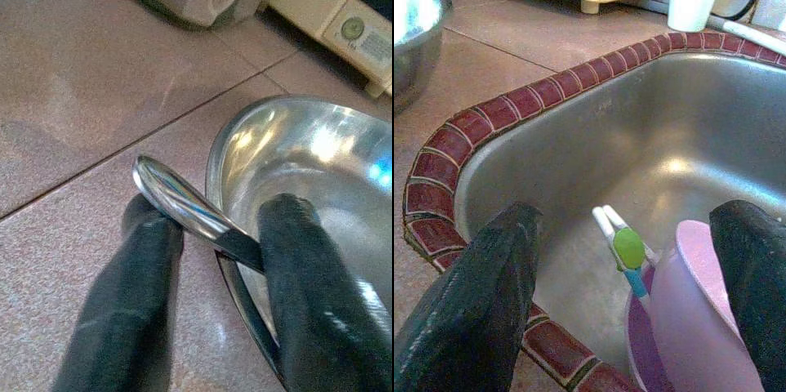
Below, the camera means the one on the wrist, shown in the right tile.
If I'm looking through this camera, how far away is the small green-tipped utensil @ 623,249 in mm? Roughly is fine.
214 millimetres
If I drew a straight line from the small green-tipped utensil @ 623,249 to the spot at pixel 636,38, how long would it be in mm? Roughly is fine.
201 millimetres
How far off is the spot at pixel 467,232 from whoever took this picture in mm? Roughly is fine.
137 millimetres
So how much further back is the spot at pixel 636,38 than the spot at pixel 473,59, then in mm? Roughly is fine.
64 millimetres
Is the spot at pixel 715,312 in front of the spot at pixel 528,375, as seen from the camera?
No
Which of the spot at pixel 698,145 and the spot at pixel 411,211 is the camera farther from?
The spot at pixel 698,145
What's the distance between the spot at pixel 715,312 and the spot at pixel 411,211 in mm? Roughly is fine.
125 millimetres
